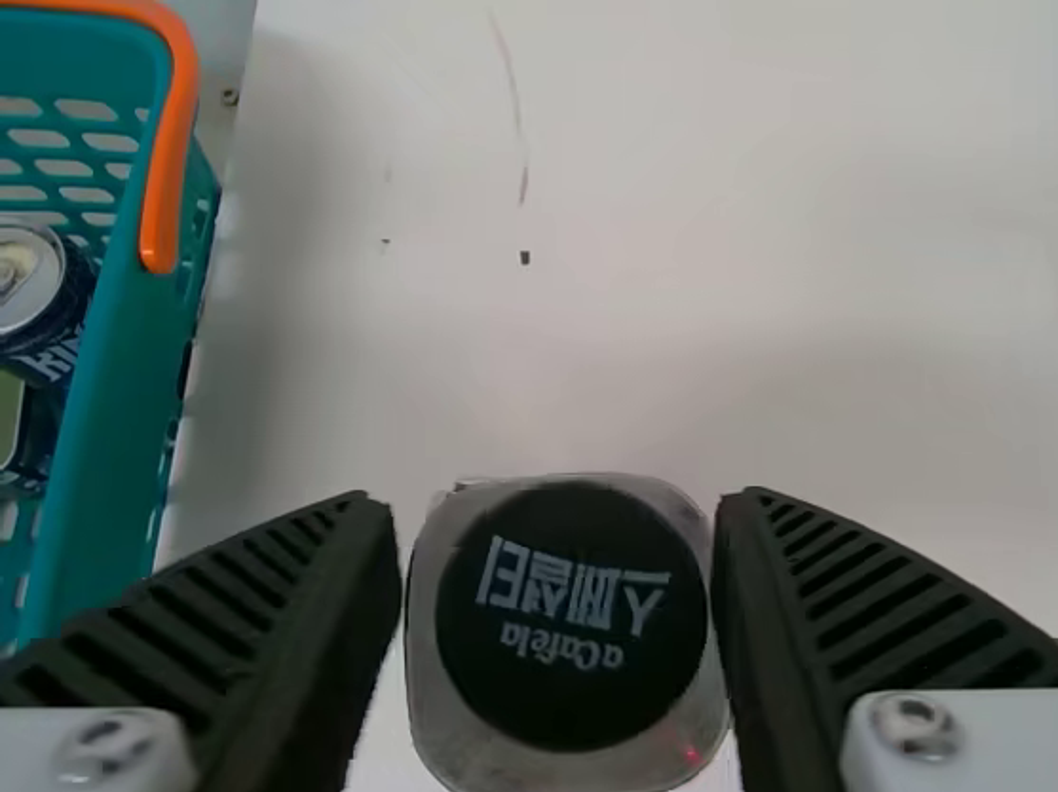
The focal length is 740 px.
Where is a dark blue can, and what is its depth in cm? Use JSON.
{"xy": [48, 280], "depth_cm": 28.1}
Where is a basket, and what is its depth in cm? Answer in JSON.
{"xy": [103, 162], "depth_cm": 35.1}
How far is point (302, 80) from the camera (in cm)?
33.0
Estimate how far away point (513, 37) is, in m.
0.342
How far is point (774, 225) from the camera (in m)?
0.320
